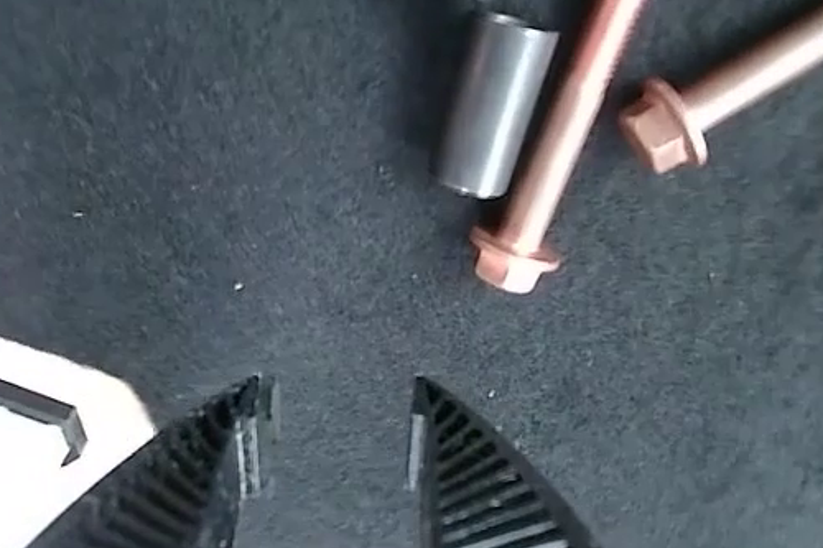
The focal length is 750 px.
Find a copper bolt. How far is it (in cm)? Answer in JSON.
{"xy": [573, 117], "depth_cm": 17.3}
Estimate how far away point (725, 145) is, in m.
0.179
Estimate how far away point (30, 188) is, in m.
0.191
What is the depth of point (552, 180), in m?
0.180
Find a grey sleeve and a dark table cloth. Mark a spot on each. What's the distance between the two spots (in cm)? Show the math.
Grey sleeve: at (496, 106), depth: about 16.7 cm
Dark table cloth: at (33, 99), depth: about 18.0 cm
Gap across the image: about 10.8 cm
Depth gap = 18.0 - 16.7 = 1.3 cm
Distance = sqrt(gap across the image^2 + depth gap^2) = sqrt(10.8^2 + 1.3^2) = 10.9 cm
